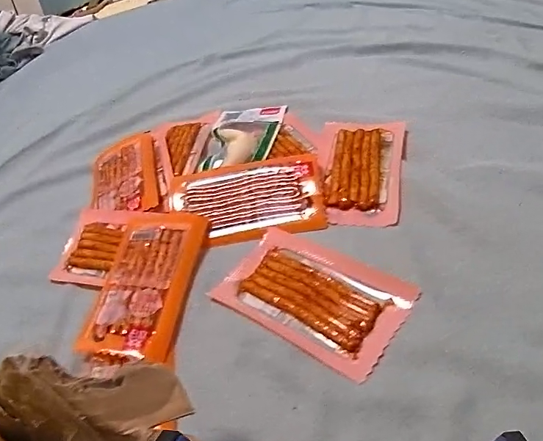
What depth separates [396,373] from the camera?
0.735ft

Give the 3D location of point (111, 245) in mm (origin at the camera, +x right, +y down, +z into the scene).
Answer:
(-123, 15, 339)

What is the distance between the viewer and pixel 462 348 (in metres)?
0.225

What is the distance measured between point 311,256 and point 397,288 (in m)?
0.060

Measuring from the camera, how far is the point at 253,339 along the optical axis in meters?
0.260

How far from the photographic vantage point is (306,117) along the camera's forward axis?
0.420 m

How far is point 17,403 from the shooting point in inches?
6.42

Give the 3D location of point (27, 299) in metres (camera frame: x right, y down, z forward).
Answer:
(-0.198, 0.052, 0.330)

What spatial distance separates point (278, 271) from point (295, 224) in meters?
0.041

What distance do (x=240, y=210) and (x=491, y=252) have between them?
17.7 cm

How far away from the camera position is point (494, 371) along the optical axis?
0.211 meters

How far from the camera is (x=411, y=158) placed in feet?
1.149

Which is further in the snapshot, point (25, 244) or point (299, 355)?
point (25, 244)

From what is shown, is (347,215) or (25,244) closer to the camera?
(347,215)

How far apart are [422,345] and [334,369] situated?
5.0 centimetres

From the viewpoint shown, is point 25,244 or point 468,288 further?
point 25,244

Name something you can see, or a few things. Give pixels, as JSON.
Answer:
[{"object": "crumpled brown clear wrapper", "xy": [84, 408]}]

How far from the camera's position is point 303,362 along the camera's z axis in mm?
242
